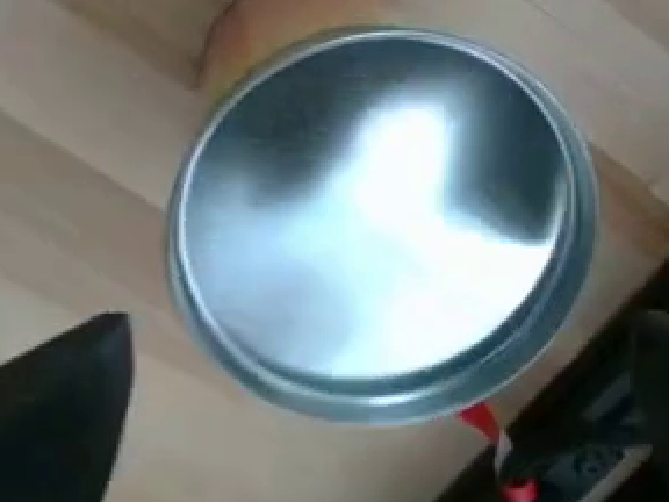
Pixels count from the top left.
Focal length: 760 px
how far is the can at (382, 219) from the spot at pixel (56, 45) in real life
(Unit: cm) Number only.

12.9

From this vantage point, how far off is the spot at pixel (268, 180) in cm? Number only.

12.2

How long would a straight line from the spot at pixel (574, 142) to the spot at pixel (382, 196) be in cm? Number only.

3.2

